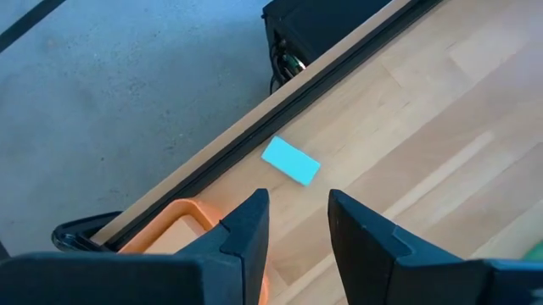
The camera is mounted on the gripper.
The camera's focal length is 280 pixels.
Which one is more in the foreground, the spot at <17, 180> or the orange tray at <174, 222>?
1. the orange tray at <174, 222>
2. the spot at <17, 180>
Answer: 1
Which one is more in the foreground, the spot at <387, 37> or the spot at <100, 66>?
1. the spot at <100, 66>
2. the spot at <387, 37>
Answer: 2
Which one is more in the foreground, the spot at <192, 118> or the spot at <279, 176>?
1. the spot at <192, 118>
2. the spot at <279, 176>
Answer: 2
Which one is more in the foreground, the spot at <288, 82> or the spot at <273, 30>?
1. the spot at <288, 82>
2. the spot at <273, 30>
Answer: 1
